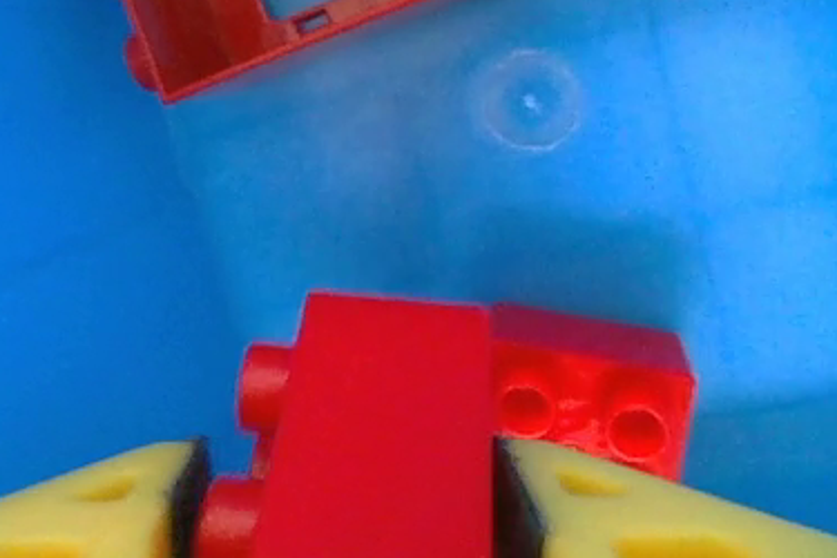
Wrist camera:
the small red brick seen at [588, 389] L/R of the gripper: right
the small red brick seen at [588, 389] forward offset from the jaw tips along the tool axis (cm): 4
